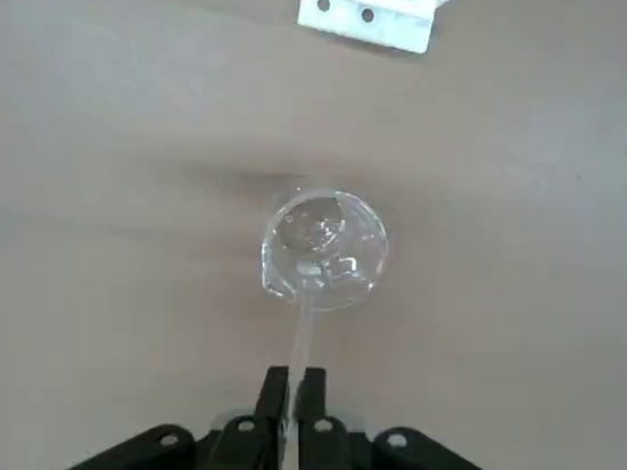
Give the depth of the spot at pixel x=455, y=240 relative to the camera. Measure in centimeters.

39.0 cm.

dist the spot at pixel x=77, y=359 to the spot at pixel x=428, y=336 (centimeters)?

31.1 cm.

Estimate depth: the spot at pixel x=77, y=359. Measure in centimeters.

37.3 cm.

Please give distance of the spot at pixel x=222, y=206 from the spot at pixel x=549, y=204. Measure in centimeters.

28.8 cm.

